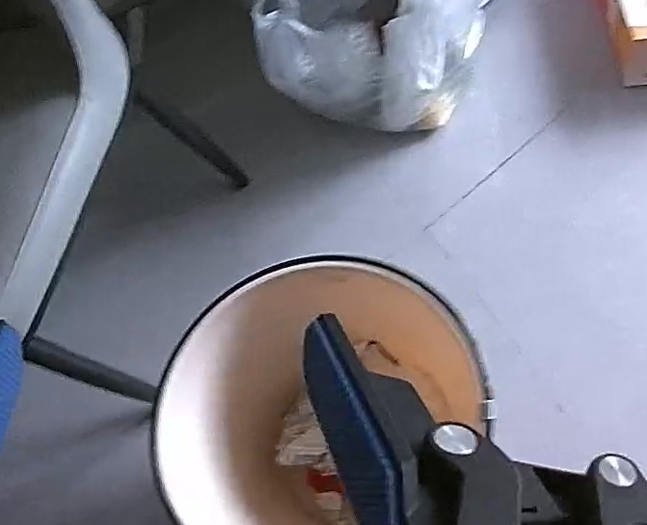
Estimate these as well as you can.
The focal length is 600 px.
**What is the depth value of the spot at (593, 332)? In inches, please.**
30.2 inches

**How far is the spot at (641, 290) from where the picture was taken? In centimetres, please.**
76.4 centimetres

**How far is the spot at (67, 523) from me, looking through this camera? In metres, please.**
0.839 metres

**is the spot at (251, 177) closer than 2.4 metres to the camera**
Yes

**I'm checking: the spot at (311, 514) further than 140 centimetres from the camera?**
No

